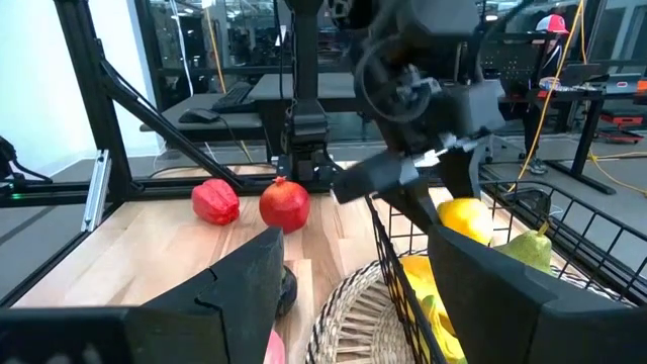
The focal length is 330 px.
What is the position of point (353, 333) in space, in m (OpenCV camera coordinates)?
(0.024, 0.160, 0.342)

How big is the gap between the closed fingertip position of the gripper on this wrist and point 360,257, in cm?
37.3

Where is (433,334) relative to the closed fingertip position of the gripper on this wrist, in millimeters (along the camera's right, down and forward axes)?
(47, 68, 74)

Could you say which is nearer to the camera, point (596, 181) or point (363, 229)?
point (363, 229)

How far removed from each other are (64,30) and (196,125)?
0.448 meters

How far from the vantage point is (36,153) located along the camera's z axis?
2797mm

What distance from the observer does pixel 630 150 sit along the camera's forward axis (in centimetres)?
343.7

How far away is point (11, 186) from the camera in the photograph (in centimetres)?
64.0

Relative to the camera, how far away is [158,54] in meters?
3.457

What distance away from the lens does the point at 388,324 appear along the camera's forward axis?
35.2 cm

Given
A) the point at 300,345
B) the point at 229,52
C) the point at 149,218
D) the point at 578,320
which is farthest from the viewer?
the point at 229,52

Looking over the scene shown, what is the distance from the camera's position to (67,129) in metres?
3.048

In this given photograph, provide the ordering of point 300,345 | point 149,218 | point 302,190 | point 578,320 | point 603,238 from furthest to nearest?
1. point 603,238
2. point 149,218
3. point 302,190
4. point 300,345
5. point 578,320

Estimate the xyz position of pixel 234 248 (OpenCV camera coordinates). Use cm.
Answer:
(-14.7, 10.2, 49.5)

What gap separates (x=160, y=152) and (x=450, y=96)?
361.1 centimetres

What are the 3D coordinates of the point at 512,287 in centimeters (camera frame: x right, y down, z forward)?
(3.6, 2.1, 6.5)

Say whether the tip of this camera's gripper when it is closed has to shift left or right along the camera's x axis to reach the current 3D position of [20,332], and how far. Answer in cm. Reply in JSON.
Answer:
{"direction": "left", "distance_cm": 4.3}

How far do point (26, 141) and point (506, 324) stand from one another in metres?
3.703

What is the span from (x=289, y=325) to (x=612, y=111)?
471.1cm

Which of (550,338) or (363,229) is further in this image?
(363,229)

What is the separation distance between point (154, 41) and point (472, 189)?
3971 mm

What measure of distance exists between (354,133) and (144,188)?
10.043ft

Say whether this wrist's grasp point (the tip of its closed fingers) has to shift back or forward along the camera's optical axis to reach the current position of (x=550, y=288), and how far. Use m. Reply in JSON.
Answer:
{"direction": "back", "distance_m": 0.046}

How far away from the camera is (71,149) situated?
3.119m

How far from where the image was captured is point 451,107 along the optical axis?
0.269 m

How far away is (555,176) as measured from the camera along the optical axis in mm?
2958

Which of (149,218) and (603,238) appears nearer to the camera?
(149,218)
